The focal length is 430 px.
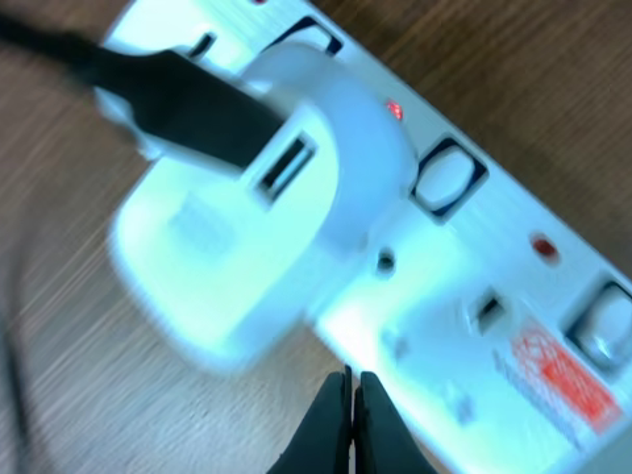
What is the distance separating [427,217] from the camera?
0.108 m

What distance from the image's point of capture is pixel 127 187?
16.5 centimetres

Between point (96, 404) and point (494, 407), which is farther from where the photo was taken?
point (96, 404)

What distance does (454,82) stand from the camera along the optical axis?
5.11 inches

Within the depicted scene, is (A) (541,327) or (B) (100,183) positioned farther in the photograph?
(B) (100,183)

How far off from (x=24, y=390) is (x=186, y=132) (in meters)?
0.167

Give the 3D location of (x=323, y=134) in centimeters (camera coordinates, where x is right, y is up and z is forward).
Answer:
(0.2, 1.9, 8.1)

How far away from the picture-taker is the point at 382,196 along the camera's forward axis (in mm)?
88

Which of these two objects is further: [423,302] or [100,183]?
[100,183]

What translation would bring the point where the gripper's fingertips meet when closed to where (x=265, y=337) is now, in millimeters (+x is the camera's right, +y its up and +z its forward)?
(-19, 13, -2)

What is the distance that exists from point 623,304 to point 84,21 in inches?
8.06

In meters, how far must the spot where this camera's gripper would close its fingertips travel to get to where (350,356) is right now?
0.021

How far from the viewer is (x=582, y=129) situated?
0.119 metres

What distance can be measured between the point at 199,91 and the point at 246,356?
0.056 m

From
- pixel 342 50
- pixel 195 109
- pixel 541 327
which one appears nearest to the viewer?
pixel 195 109

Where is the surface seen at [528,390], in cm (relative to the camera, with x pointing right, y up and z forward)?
(5.2, -3.7, 10.0)

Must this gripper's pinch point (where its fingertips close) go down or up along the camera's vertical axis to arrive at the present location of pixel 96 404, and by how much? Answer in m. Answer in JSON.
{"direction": "down", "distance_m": 0.029}

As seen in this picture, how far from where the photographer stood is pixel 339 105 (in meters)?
0.081

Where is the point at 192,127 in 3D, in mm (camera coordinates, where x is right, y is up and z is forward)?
(-18, 16, 66)

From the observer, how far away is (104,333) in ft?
0.549

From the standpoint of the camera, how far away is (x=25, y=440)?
0.178 metres

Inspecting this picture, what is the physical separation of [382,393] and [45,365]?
153mm

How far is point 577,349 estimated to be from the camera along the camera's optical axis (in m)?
0.098

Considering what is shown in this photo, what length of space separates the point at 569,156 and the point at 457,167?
0.040 meters

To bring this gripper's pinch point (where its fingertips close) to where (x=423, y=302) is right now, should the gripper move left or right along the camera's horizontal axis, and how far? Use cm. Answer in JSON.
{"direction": "right", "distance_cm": 1.9}

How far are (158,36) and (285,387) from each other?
117 mm

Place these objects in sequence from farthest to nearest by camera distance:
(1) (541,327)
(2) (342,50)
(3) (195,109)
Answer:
(2) (342,50) → (1) (541,327) → (3) (195,109)
